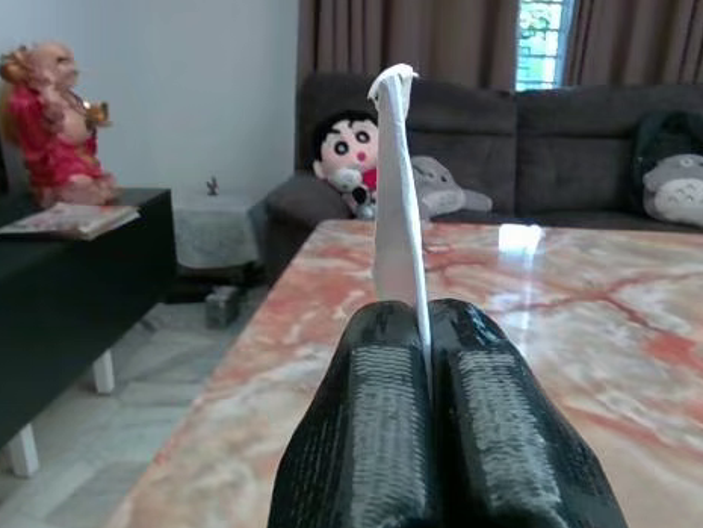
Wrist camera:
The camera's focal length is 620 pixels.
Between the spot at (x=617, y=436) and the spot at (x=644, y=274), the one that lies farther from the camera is the spot at (x=644, y=274).
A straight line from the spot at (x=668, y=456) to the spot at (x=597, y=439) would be 0.041 m long.
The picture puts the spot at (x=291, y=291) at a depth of 0.630 m.
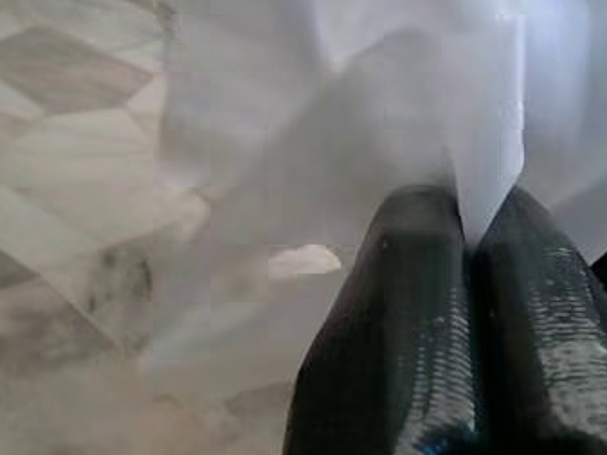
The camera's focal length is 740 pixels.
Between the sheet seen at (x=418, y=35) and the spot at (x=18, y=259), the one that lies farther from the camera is the spot at (x=18, y=259).
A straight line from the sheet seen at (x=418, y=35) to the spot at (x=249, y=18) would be 0.040 m long.
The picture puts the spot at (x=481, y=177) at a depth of 0.079 m.
